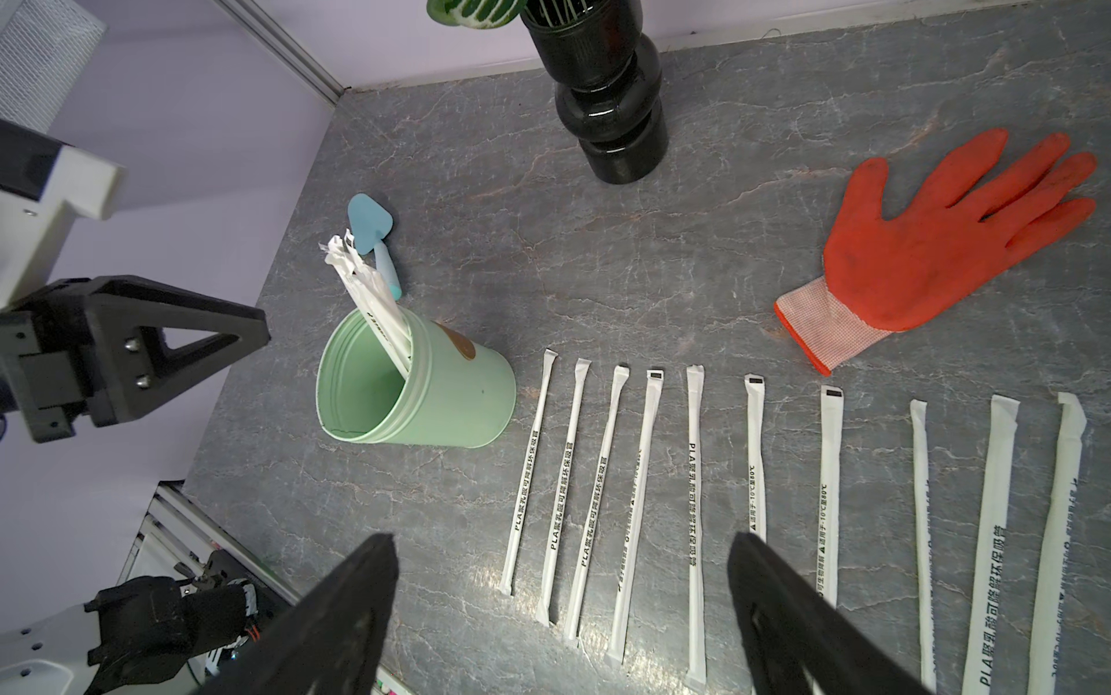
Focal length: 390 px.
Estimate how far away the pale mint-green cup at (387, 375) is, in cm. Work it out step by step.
True span ≈ 17.9 cm
Endpoints: (318, 372), (515, 381)
Span in pixels = √((515 - 318)² + (381 - 372)²) = 197 px
Depth = focal length · true span / span in pixels = 390 · 17.9 / 197 = 35.4 cm
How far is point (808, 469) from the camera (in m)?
0.30
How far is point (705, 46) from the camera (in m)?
0.44
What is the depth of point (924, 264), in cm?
29.6
